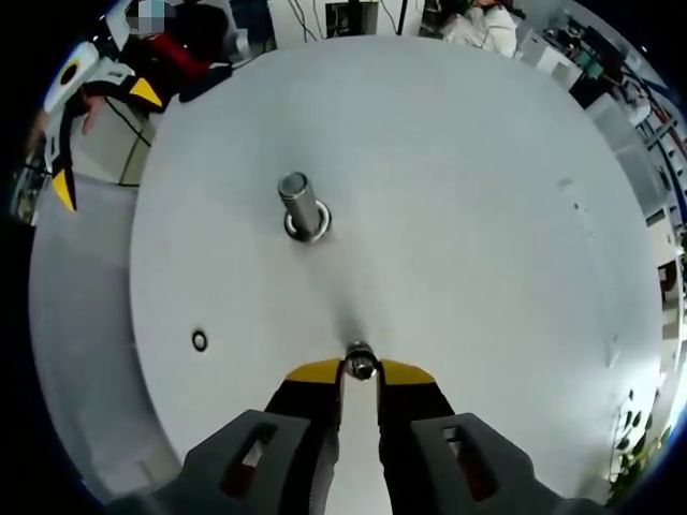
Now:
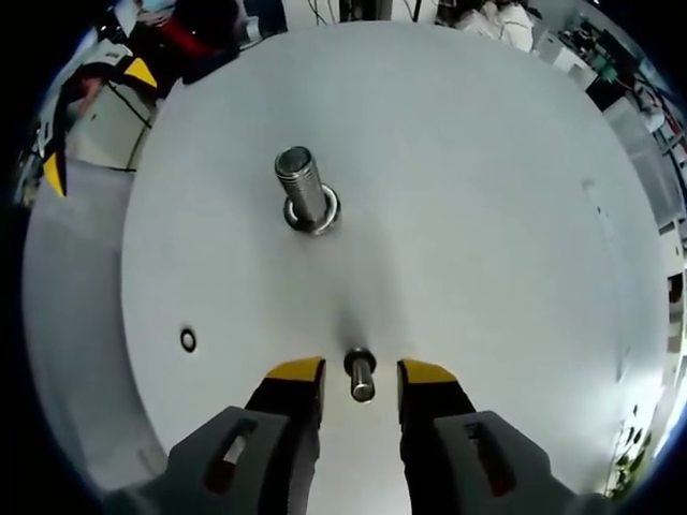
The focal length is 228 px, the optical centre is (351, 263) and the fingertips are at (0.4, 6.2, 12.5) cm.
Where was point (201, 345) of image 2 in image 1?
[212, 345]
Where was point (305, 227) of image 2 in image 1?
[302, 237]
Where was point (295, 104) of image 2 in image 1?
[288, 124]
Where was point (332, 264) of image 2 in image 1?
[325, 270]
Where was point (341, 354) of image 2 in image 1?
[343, 352]
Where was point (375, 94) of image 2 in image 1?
[360, 112]
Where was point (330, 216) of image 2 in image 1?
[323, 226]
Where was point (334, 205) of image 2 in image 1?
[326, 217]
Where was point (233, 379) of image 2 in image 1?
[243, 374]
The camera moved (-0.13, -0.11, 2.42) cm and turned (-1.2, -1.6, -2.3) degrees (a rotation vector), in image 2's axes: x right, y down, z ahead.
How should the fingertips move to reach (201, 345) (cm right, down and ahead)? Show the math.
Same point in image 1: (212, 345)
Lens distortion: too large to triangulate
Estimated depth ≈ 13.9 cm
Right of the camera ≈ -11.5 cm
Down from the camera ≈ 6.3 cm
From the fingertips = (right, down, depth) − fingertips = (-11.5, 6.3, 13.9) − (0.4, 6.2, 12.5) = (-11.9, 0.1, 1.4) cm
Between the fingers? no
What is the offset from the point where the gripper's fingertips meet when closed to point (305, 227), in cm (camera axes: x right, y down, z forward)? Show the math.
Same point in image 1: (302, 237)
Lens distortion: small
Without the rotation = (302, 237) rotated by (1.2, 1.6, 2.3) degrees = (310, 230)
Disparity in x = 310 − 305 = 5 px, too small to triangulate
Estimated depth ≈ 14.0 cm
Right of the camera = (x − centre x) × depth ÷ focal length = (305 − 351) × 14.0 ÷ 228 = -2.8 cm
Down from the camera = (y − centre y) × depth ÷ focal length = (227 − 263) × 14.0 ÷ 228 = -2.2 cm
From the fingertips = (right, down, depth) − fingertips = (-2.8, -2.2, 14.0) − (0.4, 6.2, 12.5) = (-3.2, -8.4, 1.5) cm
Between the fingers? no
